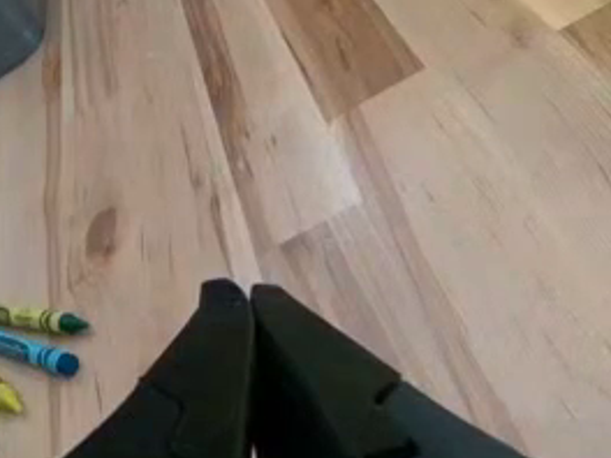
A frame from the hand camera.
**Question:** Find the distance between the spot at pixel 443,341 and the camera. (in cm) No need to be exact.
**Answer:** ~23 cm

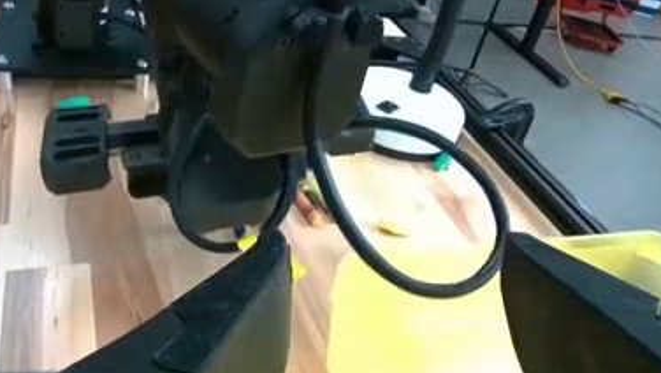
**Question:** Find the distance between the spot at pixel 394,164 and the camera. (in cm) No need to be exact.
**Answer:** ~50 cm

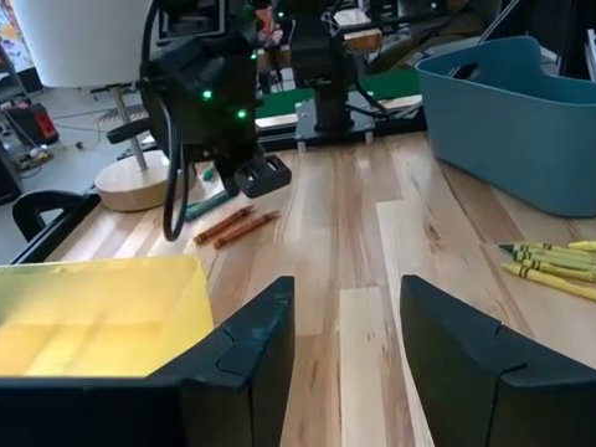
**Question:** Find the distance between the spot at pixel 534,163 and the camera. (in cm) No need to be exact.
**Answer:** ~37 cm

